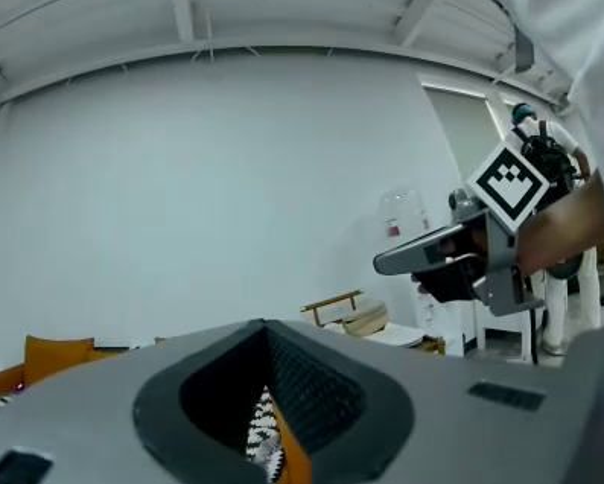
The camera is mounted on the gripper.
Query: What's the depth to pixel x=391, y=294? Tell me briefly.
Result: Estimated at 5.1 ft.
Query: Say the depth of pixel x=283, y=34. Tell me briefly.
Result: Close to 4.6 ft.
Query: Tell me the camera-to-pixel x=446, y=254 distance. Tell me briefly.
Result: 0.7 ft, roughly.
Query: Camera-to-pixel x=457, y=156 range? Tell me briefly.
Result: Looks like 6.9 ft.
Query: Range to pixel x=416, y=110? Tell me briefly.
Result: Roughly 6.2 ft.
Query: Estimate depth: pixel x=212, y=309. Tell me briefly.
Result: Depth: 4.1 ft.
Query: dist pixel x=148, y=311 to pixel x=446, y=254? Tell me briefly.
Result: Looks like 4.8 ft.
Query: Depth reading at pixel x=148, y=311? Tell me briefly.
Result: Somewhere near 3.8 ft.
